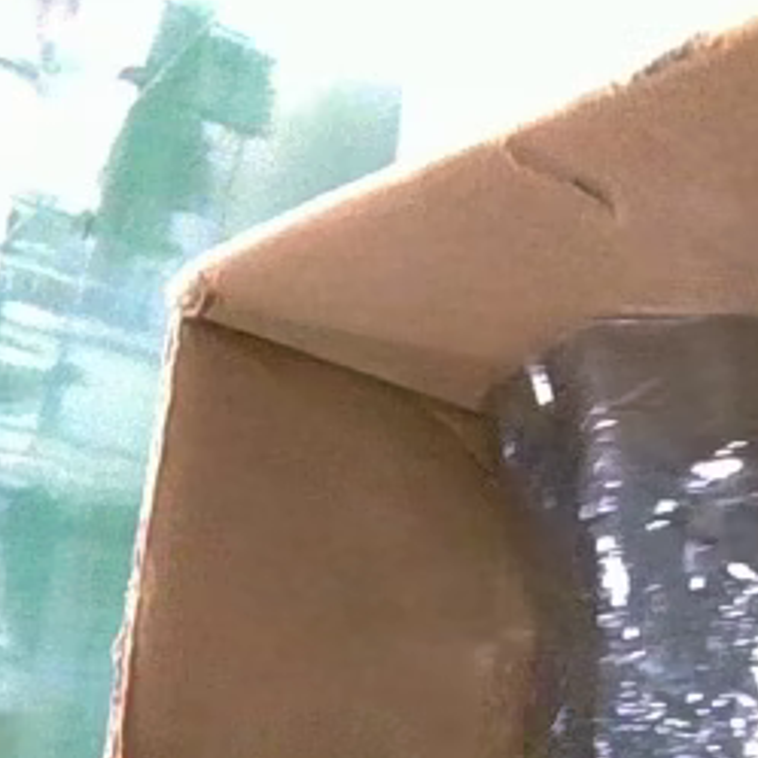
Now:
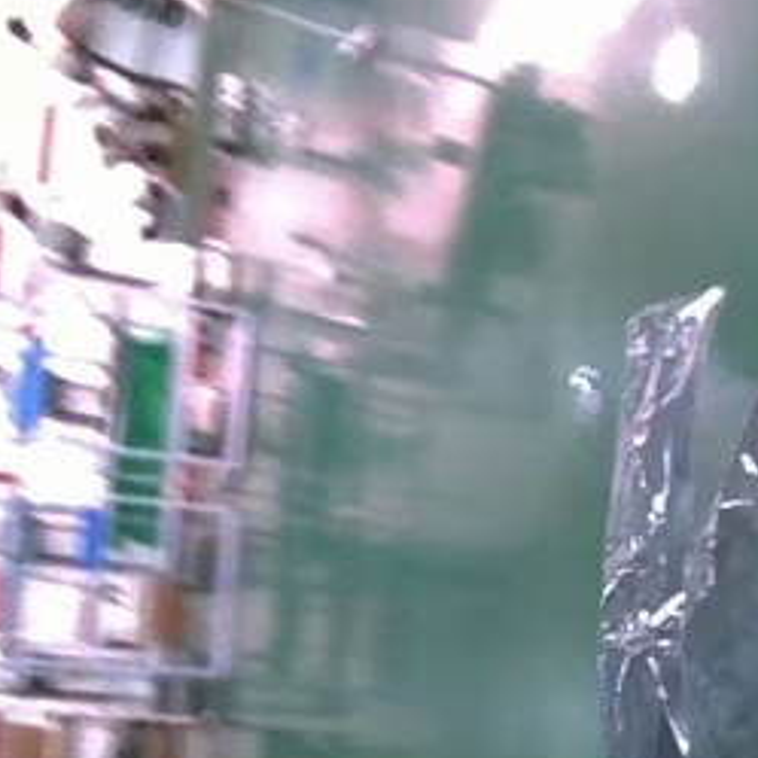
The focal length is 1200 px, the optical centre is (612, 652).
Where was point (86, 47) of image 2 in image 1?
out of view
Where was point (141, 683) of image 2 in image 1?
out of view
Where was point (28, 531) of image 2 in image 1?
out of view
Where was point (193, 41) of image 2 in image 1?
out of view
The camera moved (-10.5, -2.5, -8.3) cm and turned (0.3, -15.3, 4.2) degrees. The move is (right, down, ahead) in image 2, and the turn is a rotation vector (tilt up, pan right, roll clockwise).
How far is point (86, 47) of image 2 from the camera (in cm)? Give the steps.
Same point in image 1: out of view, so can't triangulate
Estimated depth ≈ 408.4 cm
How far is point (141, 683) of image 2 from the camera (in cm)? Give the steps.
Same point in image 1: out of view, so can't triangulate
Estimated depth ≈ 614.0 cm
